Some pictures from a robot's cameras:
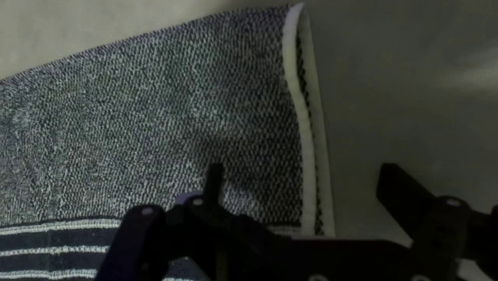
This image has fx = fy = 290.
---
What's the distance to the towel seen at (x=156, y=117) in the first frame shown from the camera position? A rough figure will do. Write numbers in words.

Twenty centimetres.

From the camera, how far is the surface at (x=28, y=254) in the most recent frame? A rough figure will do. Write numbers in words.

Twenty-four centimetres.

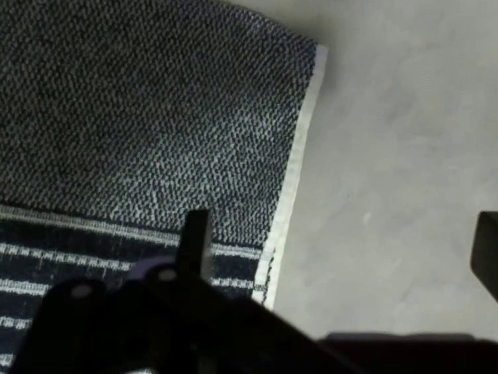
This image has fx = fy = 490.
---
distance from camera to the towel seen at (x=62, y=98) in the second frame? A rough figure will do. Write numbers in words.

Twenty-five centimetres.

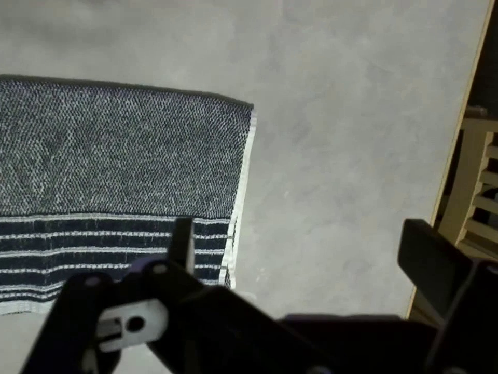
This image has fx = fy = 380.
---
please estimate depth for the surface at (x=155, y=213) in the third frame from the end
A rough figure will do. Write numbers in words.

Eleven centimetres.

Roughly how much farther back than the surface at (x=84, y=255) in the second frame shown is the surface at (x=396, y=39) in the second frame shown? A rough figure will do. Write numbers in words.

Four centimetres.

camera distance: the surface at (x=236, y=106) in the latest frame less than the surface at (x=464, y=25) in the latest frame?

Yes.

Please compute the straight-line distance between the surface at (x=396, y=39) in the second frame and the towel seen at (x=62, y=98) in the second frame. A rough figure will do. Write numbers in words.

Twenty centimetres.

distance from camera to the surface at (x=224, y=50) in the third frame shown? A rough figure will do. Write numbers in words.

Forty centimetres.

